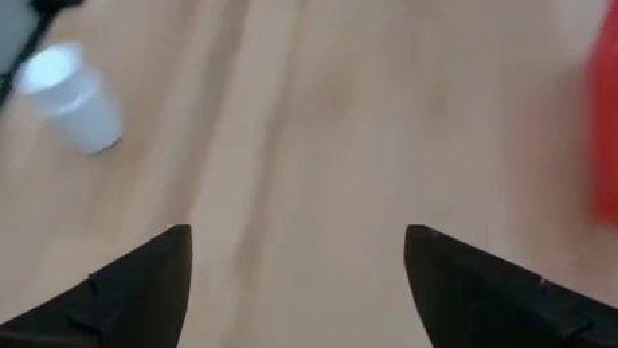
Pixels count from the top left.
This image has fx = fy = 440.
Left or right of the gripper: the white bottle at (66, 86)?
Answer: The answer is left.
would 370 millimeters of forward travel leave the gripper short of the white bottle at (66, 86)
(yes/no)
Answer: No
